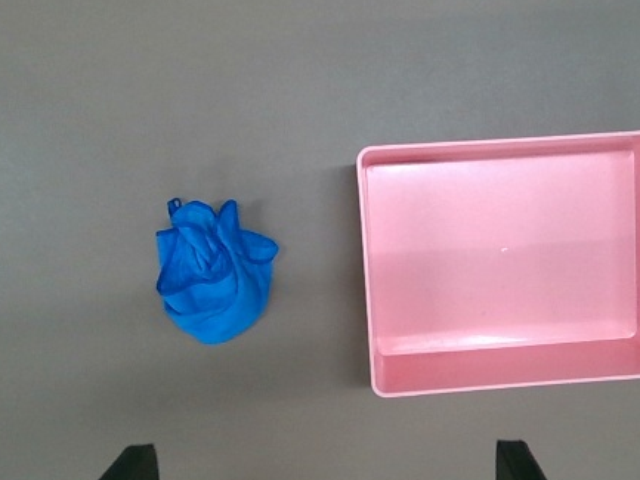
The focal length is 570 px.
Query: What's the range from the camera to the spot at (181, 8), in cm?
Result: Looks like 62 centimetres.
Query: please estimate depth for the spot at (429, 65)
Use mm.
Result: Roughly 611 millimetres.
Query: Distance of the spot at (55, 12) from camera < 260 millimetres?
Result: Nope.
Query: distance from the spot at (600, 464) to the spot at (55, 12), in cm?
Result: My estimate is 80 centimetres.
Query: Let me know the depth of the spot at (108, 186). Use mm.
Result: Somewhere near 647 millimetres.
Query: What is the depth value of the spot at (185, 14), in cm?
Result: About 62 centimetres.
